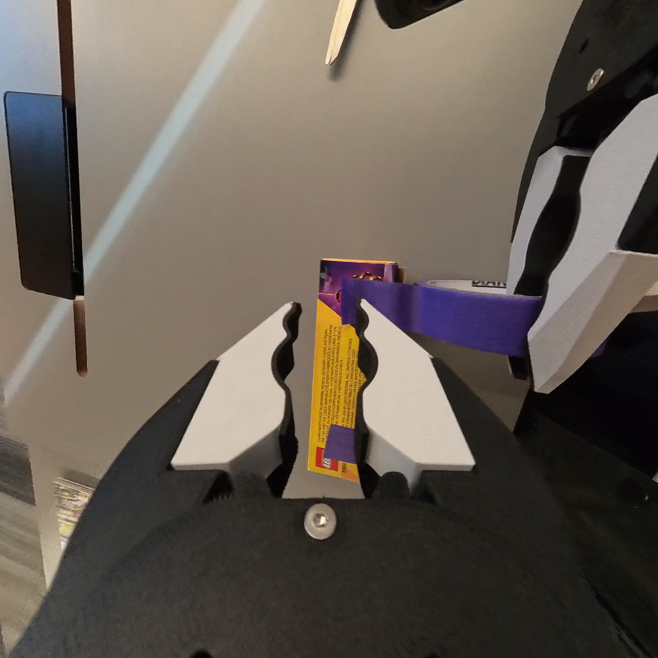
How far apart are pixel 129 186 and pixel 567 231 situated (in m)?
0.439

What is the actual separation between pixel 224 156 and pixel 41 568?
122.34 inches

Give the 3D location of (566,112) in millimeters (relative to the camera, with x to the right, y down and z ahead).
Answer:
(100, -91, 116)

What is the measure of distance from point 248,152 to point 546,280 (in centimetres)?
31.5

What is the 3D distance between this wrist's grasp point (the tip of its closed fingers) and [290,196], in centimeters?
20.6

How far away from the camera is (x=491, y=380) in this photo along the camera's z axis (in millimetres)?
298

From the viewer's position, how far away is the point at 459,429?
0.231 feet

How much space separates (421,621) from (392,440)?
0.104ft

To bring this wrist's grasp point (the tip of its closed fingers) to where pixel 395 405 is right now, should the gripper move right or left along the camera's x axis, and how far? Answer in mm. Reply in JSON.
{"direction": "right", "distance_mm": 19}

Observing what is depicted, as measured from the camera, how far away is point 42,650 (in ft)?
0.129

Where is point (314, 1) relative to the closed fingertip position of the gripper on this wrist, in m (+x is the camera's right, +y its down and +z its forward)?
(-0.014, -0.298, 0.111)

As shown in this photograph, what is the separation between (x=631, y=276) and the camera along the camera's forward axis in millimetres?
86

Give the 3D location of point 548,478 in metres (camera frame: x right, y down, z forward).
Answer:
(0.212, 0.145, 0.267)

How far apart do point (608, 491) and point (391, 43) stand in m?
0.424

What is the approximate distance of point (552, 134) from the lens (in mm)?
126

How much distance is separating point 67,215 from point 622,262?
543 mm

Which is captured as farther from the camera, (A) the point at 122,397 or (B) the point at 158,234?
(A) the point at 122,397

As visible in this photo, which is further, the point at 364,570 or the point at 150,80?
the point at 150,80

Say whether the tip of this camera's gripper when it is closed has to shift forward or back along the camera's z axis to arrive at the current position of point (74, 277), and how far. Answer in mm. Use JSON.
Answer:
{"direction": "forward", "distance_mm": 238}

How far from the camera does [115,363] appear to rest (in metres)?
0.406

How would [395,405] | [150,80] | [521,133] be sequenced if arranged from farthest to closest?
[150,80] → [521,133] → [395,405]

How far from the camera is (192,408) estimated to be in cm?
7.7

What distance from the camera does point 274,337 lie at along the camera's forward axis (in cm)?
10.5

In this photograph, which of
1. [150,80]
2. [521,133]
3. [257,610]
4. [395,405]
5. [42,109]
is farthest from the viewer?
[42,109]

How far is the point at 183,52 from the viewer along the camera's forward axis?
0.298 meters

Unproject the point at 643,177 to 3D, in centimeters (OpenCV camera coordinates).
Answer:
(9.0, -4.3, 7.9)

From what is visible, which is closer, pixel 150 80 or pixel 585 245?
pixel 585 245
